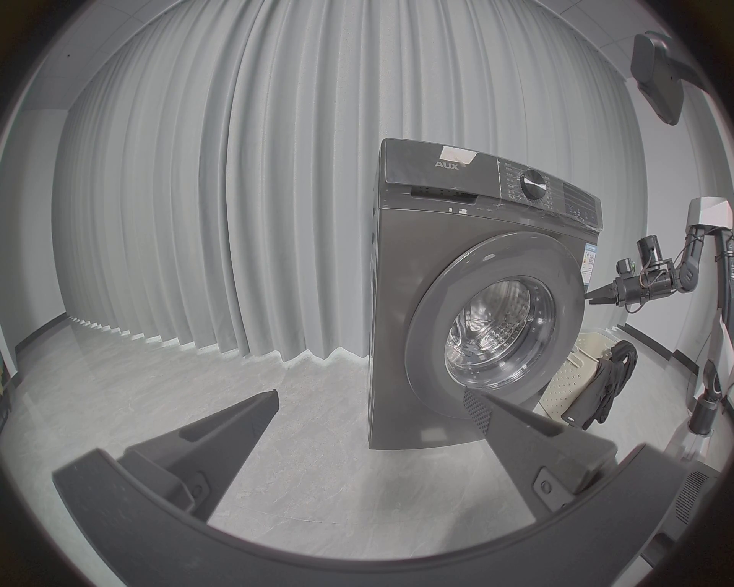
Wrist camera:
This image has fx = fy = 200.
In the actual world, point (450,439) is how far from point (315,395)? roughly 559 mm
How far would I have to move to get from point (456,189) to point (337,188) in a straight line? roughly 630 mm
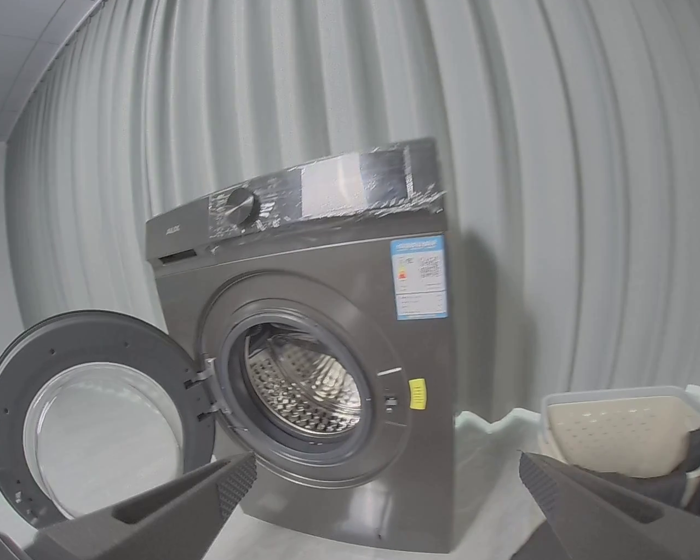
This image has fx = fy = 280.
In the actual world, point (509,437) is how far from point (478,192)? roughly 847 mm
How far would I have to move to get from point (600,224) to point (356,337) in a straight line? roughly 883 mm
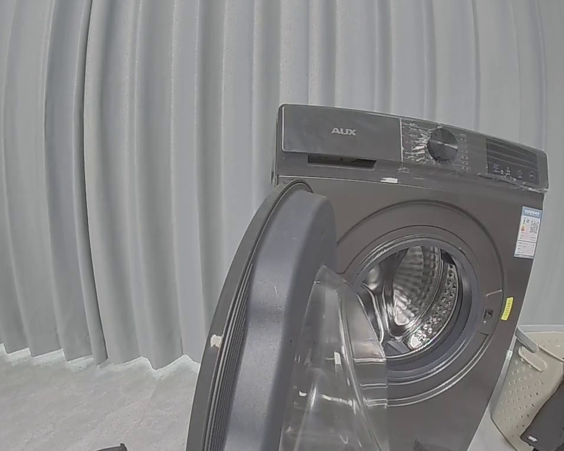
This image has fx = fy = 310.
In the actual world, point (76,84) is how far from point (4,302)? roughly 946 mm
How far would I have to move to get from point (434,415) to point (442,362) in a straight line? roughly 159 mm
